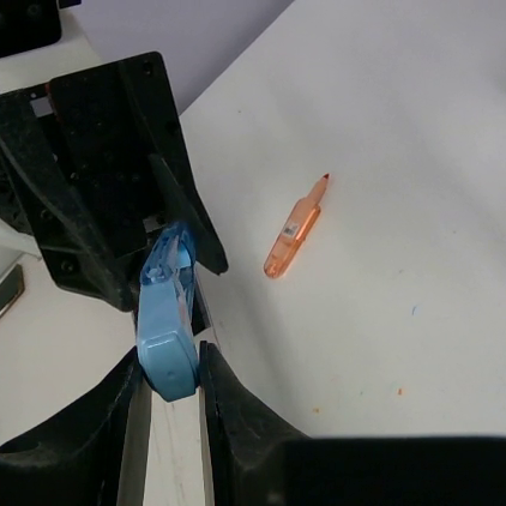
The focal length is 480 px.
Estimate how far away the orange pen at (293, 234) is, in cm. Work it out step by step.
Real size ≈ 11.6 cm
Opposite edges: (270, 277), (326, 174)
Size in pixels = √((326 − 270)² + (277 − 174)²) = 117 px
Depth = focal length × real size ÷ size in pixels = 480 × 11.6 ÷ 117 = 47.6 cm
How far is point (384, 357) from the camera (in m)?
0.374
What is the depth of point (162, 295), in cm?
14.2
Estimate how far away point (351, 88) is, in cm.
49.6
